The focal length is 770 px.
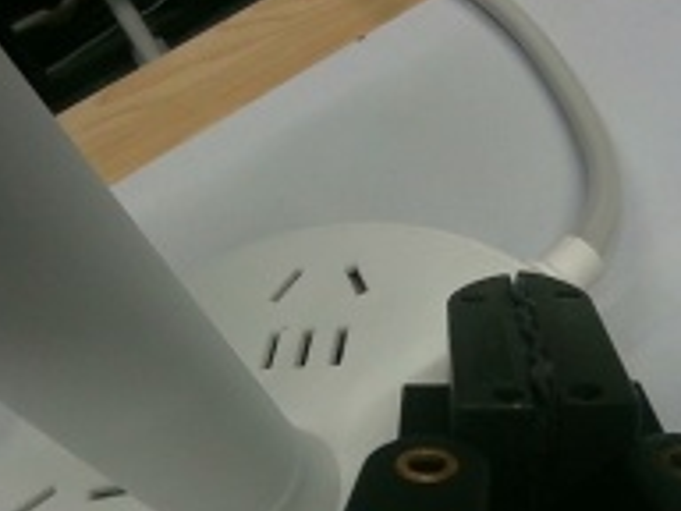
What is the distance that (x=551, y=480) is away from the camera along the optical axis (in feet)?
0.241

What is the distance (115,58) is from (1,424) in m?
1.573

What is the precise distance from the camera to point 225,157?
9.20 inches

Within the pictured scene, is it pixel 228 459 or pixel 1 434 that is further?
pixel 1 434

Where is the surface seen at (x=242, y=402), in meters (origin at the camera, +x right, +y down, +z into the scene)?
(-0.012, 0.018, 0.097)

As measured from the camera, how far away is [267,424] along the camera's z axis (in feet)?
0.338

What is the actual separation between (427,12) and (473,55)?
0.100ft

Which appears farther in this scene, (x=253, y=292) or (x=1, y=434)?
(x=1, y=434)

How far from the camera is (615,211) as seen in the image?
0.167m

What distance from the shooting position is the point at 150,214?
23.0 centimetres

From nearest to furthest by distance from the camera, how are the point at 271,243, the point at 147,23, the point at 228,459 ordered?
the point at 228,459 → the point at 271,243 → the point at 147,23

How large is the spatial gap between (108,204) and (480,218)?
118mm

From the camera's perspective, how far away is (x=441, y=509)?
6.2cm

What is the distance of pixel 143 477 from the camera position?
9.5cm

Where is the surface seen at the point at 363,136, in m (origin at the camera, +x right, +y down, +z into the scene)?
(0.007, -0.032, 0.217)

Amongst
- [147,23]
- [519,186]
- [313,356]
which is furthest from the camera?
[147,23]

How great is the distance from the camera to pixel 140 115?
30.4 centimetres

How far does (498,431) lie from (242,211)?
0.150 m

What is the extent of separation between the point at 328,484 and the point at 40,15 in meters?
1.756

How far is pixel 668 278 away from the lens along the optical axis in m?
0.152

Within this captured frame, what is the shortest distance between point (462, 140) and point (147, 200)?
0.095 m

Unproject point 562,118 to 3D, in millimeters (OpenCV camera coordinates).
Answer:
(56, -35, 193)

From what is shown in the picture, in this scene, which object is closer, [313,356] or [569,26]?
[313,356]
